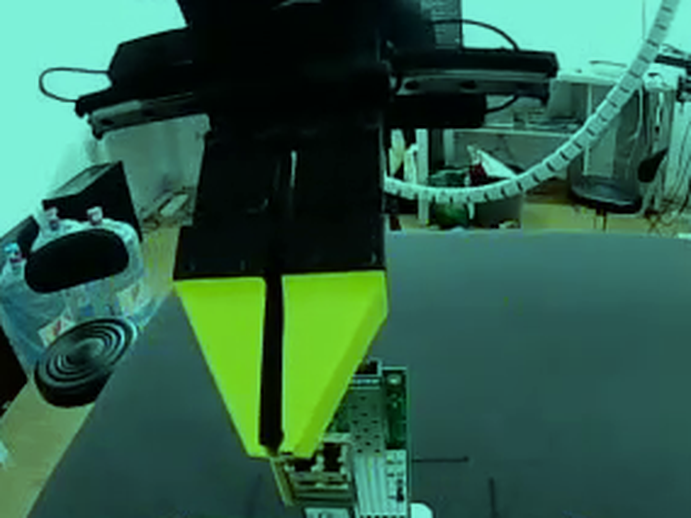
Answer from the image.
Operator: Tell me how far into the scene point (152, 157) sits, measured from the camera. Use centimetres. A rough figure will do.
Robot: Estimated at 312 centimetres.
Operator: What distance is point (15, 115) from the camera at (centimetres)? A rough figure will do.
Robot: Approximately 205 centimetres.
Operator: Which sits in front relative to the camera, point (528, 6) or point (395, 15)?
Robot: point (395, 15)
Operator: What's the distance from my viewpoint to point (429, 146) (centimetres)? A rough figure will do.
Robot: That's 241 centimetres.
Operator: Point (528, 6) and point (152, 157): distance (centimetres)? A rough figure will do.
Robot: 244 centimetres
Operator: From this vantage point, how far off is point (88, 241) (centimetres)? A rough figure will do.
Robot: I'd say 127 centimetres.
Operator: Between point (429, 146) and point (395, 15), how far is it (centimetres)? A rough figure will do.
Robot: About 236 centimetres apart.
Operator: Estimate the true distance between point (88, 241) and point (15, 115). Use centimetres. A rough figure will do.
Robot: About 138 centimetres, straight-line.
